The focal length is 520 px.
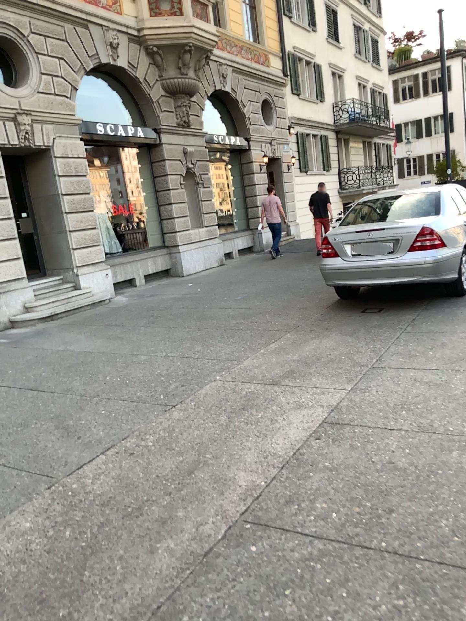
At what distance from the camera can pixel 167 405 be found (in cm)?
411

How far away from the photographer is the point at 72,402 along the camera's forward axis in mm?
4398

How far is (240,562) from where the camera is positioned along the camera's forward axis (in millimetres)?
2170

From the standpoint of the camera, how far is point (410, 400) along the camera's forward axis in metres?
3.53

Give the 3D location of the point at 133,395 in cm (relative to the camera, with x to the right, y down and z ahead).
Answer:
(-86, 74, 441)

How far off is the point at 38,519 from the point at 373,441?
1905 millimetres

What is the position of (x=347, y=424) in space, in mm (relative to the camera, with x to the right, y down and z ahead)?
(726, 744, 3311)

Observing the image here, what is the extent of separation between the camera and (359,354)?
186 inches

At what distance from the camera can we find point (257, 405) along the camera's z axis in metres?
3.90

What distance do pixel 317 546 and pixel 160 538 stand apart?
74cm

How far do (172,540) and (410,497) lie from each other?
1.13 meters

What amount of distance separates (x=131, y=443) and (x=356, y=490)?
159 centimetres

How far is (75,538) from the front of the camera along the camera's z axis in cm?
252

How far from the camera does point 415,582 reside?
1925 millimetres

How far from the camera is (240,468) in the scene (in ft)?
9.72

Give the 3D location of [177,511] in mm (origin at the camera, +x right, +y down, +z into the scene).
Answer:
(-287, 1028, 2609)
